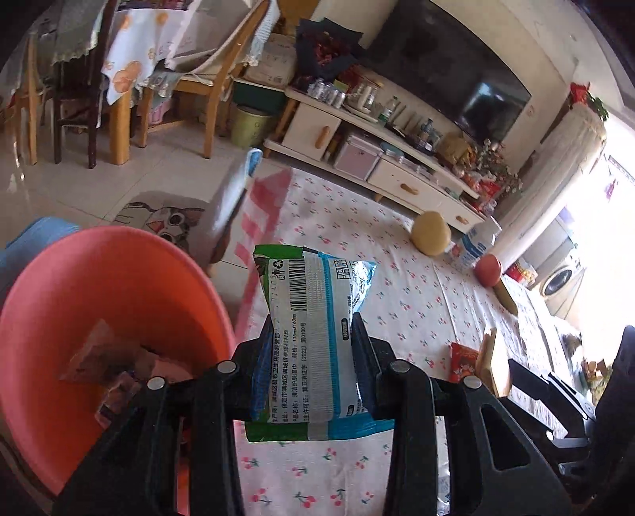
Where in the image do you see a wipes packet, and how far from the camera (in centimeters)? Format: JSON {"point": [313, 318], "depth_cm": 11.1}
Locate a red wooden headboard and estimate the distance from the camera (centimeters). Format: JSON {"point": null, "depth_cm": null}
